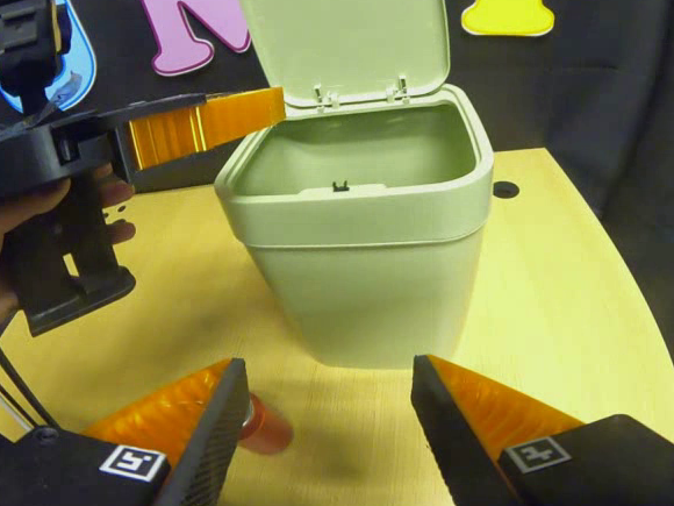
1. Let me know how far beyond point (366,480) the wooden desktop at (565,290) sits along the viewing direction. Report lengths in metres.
0.119 m
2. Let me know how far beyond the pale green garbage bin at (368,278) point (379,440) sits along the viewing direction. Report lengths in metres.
0.064 m
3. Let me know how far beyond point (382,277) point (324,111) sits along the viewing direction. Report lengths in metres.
0.084 m
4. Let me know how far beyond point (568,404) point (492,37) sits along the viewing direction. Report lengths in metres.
0.133 m
